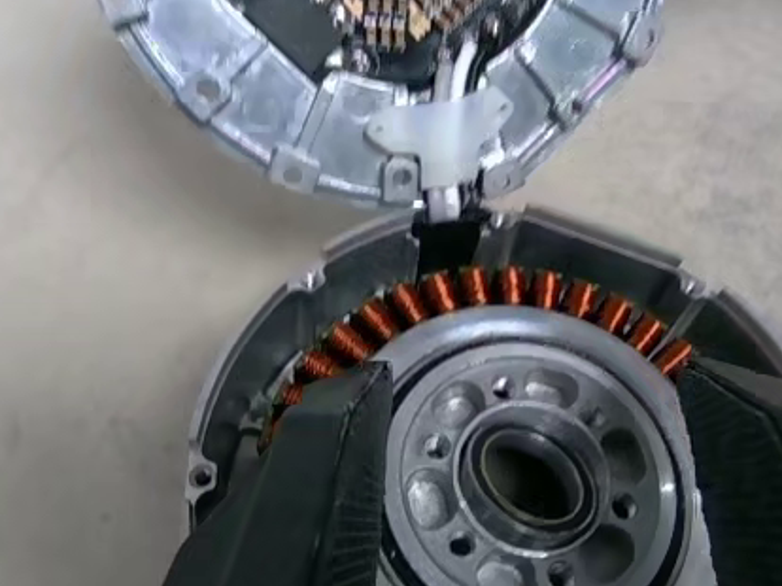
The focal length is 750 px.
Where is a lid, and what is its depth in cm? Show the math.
Position in the image: (391, 31)
Edges: (119, 39), (656, 39)
Span in pixels = 656 − 119 = 537 px
Actual span ≈ 8.2 cm
Distance from the camera = focal length × actual span ÷ span in pixels = 750 × 8.2 ÷ 537 = 11.5 cm
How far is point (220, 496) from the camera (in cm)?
10.4
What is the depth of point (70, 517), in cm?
11.5
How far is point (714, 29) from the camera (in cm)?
20.8
